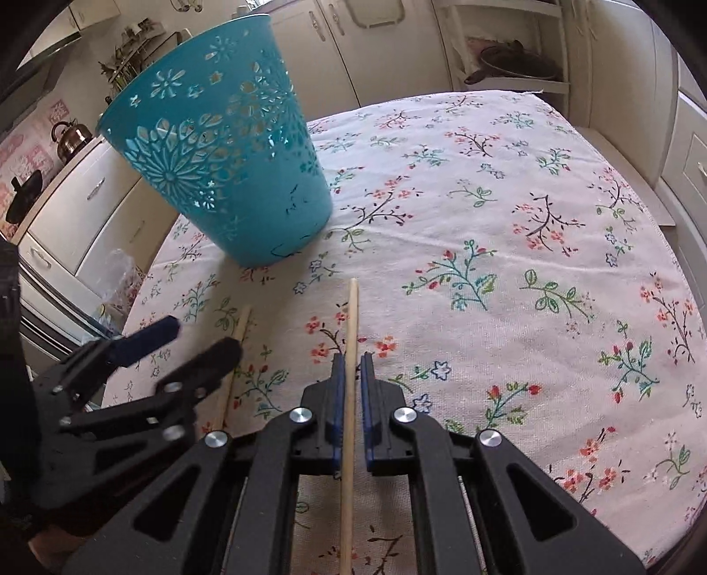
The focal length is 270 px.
**Question:** What's the range from the camera to the point at column 432, row 322?
**Answer:** 13.2 cm.

**Question:** Give me the range from the camera to the point at column 534, row 182.
**Answer:** 15.8 cm.

**Question:** whether the point at column 349, row 251 is farther from the viewer than the point at column 257, row 457
Answer yes or no.
**Answer:** Yes.

**Question:** Between the point at column 317, row 340 and the point at column 204, row 488, which is at greater depth?
**Answer:** The point at column 317, row 340.

**Question:** how far the point at column 204, row 488 from the point at column 257, row 457
**Answer:** 1.8 cm.

